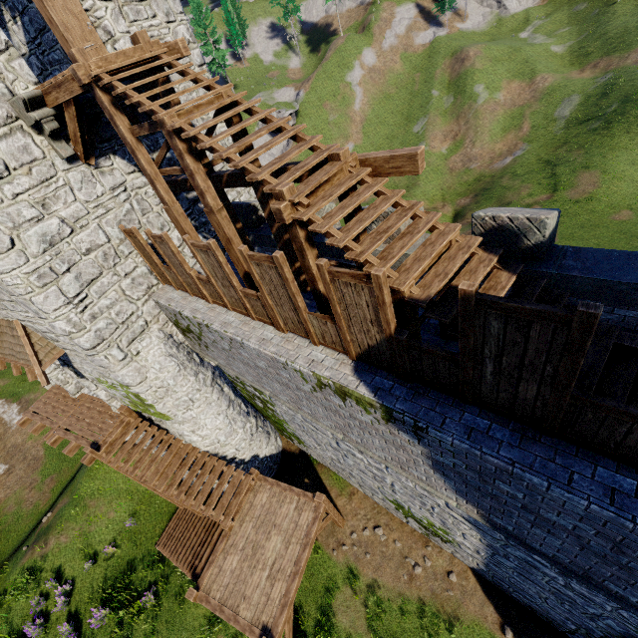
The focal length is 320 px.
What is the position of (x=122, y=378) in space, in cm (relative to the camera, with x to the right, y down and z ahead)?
(-622, 187, 1007)

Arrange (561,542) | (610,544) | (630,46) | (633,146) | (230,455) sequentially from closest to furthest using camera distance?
(610,544) < (561,542) < (230,455) < (633,146) < (630,46)

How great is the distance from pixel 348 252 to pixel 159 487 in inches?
451

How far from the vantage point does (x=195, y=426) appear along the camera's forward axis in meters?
12.0

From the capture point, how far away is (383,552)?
39.6ft

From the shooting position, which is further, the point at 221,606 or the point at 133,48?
the point at 221,606

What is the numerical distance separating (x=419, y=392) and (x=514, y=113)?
185ft

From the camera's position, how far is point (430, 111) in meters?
50.3

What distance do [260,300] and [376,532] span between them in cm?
1089

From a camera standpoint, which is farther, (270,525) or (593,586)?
(270,525)

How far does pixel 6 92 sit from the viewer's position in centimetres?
712

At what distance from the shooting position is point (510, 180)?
128ft

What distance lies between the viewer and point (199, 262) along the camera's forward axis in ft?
24.3

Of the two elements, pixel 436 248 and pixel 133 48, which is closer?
pixel 436 248

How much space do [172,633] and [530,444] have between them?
15.9m

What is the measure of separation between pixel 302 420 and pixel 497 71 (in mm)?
60906

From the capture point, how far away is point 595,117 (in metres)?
37.6

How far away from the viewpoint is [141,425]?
499 inches

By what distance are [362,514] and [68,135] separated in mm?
15844

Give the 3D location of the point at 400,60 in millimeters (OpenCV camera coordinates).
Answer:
(14239, -45336, 55906)

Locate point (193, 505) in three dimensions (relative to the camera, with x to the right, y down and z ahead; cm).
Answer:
(-448, 670, 1143)

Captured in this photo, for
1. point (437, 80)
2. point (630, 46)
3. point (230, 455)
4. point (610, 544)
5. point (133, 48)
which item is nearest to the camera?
point (610, 544)

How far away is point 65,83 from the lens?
682cm
